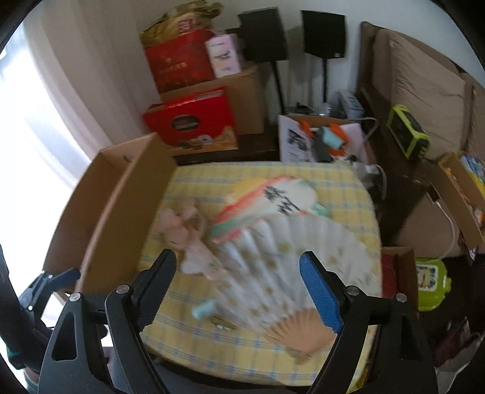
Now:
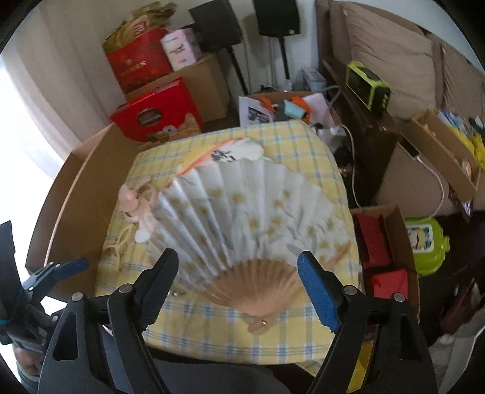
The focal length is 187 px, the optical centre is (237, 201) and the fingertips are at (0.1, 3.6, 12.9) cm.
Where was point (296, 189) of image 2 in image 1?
[347, 247]
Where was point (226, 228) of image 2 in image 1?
[292, 283]
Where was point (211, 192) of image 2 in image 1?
[279, 246]
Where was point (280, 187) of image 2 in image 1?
[336, 245]
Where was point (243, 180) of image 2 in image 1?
[307, 236]
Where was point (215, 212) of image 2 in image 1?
[284, 267]
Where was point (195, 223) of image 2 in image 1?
[265, 276]
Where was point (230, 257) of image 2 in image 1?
[291, 306]
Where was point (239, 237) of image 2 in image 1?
[300, 289]
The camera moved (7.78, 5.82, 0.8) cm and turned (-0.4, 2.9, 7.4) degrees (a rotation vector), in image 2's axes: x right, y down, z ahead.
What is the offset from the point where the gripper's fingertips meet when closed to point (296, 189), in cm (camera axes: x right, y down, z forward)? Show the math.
In image 1: (347, 247)
Lens distortion: too large to triangulate
Estimated depth ≈ 22.4 cm
Right of the camera = (x − centre x) × depth / focal length = (296 − 237) × 22.4 / 187 = 7.1 cm
Down from the camera = (y − centre y) × depth / focal length = (189 − 201) × 22.4 / 187 = -1.4 cm
Offset = (right, down, depth) − fingertips = (7.1, -1.4, 22.4) − (0.1, 3.6, 12.9) = (7.0, -5.0, 9.5) cm
Would the fingertips close on that exact spot? no
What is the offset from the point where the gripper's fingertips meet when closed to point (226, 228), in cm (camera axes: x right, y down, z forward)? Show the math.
In image 1: (292, 283)
Lens distortion: too large to triangulate
Estimated depth ≈ 19.8 cm
Right of the camera = (x − centre x) × depth / focal length = (226 − 237) × 19.8 / 187 = -1.2 cm
Down from the camera = (y − centre y) × depth / focal length = (228 − 201) × 19.8 / 187 = 2.9 cm
Offset = (right, down, depth) − fingertips = (-1.2, 2.9, 19.8) − (0.1, 3.6, 12.9) = (-1.3, -0.7, 6.9) cm
Would the fingertips close on that exact spot? no
